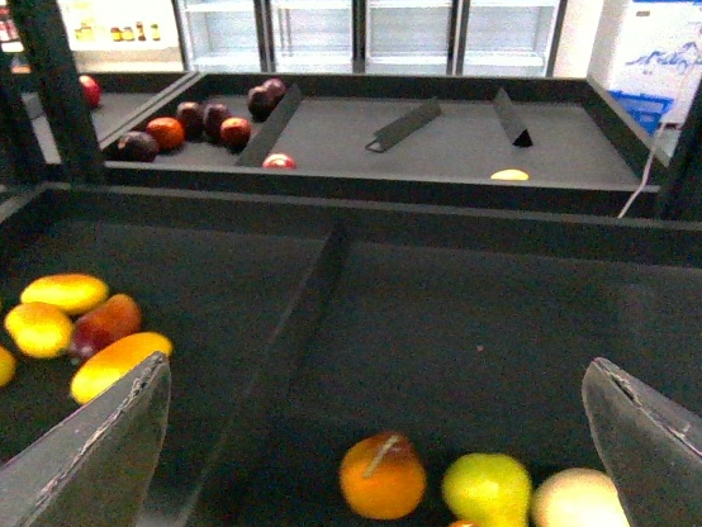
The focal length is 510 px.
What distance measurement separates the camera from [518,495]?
44.0 cm

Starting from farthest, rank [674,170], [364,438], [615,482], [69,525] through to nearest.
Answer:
[674,170] > [364,438] > [615,482] > [69,525]

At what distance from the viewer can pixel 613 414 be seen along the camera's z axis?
0.092m

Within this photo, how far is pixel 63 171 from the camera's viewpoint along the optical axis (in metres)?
1.005

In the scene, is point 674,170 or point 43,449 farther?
point 674,170

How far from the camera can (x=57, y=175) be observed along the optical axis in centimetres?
104.6

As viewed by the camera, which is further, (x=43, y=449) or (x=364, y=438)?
(x=364, y=438)

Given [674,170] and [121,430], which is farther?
[674,170]

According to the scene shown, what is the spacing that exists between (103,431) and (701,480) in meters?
0.088

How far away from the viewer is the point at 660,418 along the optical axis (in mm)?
82

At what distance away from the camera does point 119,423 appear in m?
0.077

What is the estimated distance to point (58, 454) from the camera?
6.9 cm

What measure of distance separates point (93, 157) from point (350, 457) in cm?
82.7

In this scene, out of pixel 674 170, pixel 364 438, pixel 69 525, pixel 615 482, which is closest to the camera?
pixel 69 525

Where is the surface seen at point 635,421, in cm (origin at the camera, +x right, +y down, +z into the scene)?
(4.8, 2.7, 8.6)

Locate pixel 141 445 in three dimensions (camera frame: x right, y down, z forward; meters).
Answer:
(-0.036, 0.031, 0.085)

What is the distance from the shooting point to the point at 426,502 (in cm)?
48.6

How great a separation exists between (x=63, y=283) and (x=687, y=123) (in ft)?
3.185

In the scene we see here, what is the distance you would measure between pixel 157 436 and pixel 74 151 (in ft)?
3.407

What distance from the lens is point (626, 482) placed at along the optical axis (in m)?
0.088

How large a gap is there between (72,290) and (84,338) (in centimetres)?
12.9

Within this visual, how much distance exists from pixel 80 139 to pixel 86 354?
1.743 ft

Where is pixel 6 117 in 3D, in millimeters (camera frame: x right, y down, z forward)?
(-655, -279, 929)
